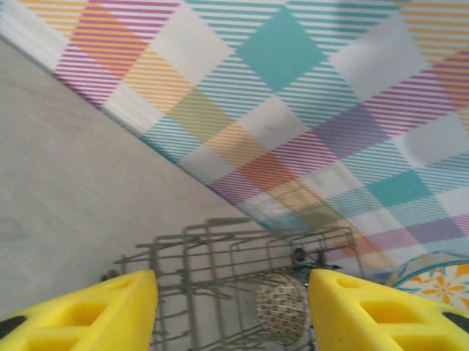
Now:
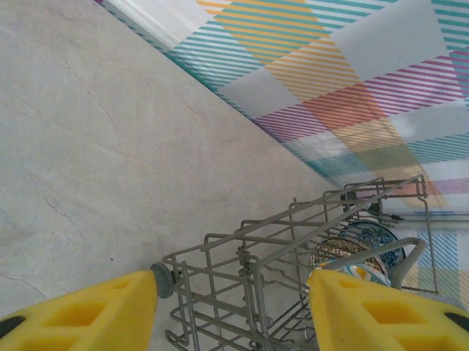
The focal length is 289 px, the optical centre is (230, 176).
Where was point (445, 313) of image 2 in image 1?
on the gripper
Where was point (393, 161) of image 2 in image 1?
[325, 218]
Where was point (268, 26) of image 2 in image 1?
[198, 118]
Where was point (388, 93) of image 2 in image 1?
[290, 159]
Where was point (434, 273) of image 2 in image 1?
hidden
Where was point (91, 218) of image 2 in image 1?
[70, 234]
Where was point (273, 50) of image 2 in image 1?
[206, 133]
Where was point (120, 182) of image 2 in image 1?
[94, 213]
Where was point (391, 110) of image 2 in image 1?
[299, 172]
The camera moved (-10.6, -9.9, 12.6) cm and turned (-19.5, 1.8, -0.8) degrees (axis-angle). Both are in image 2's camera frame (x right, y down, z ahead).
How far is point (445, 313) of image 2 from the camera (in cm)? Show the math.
Match in image 1: it moves with the camera, so can't triangulate
Depth by eye ~ 6.2 cm
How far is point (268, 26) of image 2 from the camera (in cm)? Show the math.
Match in image 1: (198, 118)
Lens distortion: small
Corrected for the turn = (198, 118) rotated by (19.5, -1.8, 0.8) degrees = (185, 2)
Parallax in x = 185 - 268 = -83 px
Pixels from centre = 185 - 230 = -45 px
Depth = (focal length * move right - pixels from centre * move ahead) / parallax = (289 * (-10.6) - (-45) * 12.6) / (-83) = (-3063.4 - (-567)) / (-83) = -2496.4 / (-83) = 30.1 cm
